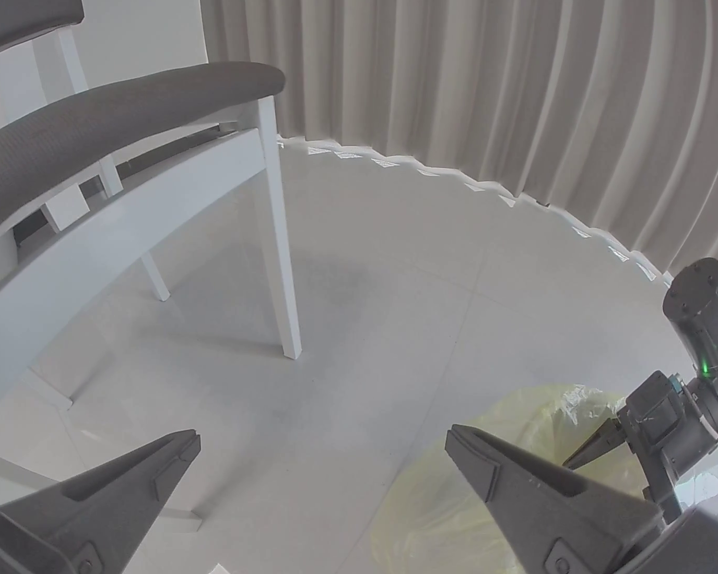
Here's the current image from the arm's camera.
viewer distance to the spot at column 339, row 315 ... 0.574 m
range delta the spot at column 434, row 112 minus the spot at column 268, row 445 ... 0.676 m
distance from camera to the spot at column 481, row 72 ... 0.899 m
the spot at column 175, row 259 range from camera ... 0.662 m
